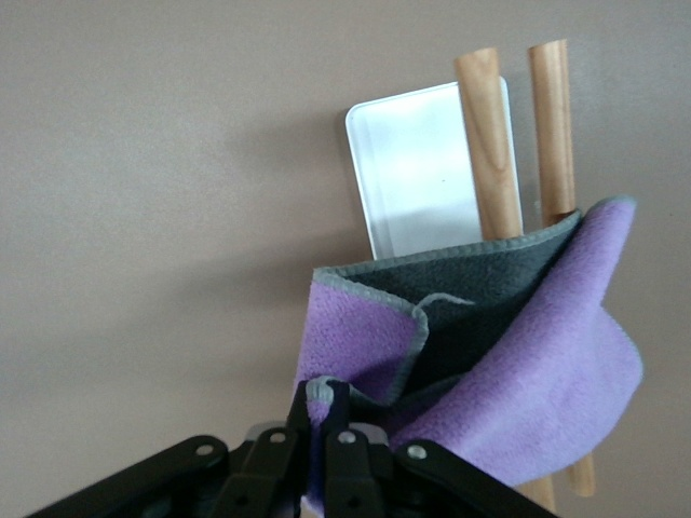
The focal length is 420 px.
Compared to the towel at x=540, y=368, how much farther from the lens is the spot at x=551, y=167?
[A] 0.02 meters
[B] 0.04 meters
B
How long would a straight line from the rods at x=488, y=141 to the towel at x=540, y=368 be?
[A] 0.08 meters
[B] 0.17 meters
A
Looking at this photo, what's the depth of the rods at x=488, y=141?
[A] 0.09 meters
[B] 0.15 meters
B
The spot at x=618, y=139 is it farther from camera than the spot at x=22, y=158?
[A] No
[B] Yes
B
